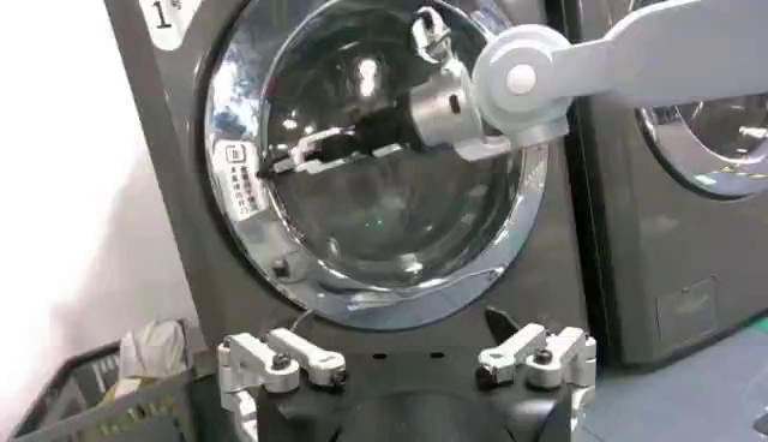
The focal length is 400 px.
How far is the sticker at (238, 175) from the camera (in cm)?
51.5
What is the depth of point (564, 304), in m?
0.788
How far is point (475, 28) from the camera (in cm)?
61.4
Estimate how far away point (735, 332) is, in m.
0.881
